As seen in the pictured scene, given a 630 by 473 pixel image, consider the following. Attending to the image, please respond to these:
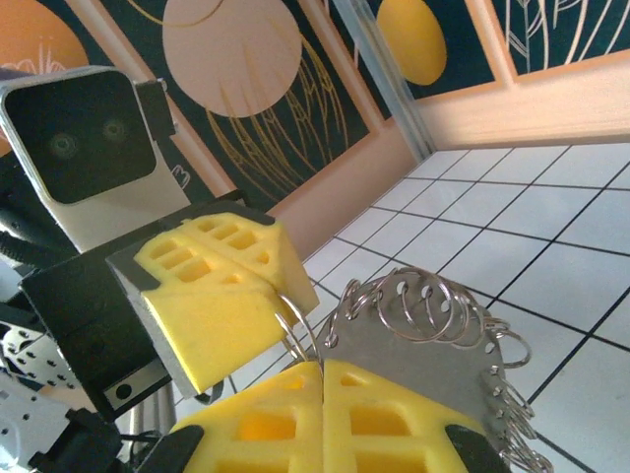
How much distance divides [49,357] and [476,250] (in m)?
0.464

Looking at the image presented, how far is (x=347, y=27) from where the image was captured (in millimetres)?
783

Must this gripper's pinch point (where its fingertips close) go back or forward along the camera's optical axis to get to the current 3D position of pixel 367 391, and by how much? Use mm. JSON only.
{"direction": "back", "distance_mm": 19}

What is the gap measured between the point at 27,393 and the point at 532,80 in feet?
2.497

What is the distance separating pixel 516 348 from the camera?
36.0cm

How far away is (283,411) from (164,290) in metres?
0.054

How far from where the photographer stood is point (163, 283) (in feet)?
0.362

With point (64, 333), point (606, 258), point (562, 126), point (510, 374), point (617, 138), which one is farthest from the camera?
point (562, 126)

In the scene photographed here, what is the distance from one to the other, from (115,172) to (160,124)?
0.030 meters

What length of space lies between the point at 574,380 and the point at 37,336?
1.280 feet

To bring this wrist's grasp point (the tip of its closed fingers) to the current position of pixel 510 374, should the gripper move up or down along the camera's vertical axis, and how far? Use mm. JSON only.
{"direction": "down", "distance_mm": 84}

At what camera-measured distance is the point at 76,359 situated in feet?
0.465

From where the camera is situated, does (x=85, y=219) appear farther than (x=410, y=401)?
Yes

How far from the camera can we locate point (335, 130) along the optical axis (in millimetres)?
815

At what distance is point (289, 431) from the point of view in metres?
0.070

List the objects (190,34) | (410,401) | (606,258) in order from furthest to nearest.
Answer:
(190,34), (606,258), (410,401)

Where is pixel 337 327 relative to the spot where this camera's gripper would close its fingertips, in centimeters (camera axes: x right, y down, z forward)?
(0.4, -1.0, 1.5)

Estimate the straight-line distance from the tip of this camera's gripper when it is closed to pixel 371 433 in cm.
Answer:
2.2

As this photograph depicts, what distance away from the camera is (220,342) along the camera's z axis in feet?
0.347

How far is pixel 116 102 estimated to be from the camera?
0.460 ft

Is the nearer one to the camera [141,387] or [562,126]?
[141,387]

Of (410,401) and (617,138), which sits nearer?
(410,401)

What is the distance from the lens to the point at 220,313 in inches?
4.09

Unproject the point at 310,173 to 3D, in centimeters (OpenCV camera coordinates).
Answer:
(-0.9, -13.8, 80.8)

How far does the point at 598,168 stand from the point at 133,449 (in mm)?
711

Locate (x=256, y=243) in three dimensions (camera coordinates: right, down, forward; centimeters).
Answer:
(-1.8, 0.1, 12.1)

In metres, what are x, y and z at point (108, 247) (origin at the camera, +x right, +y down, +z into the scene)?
(-0.078, 0.003, 0.147)
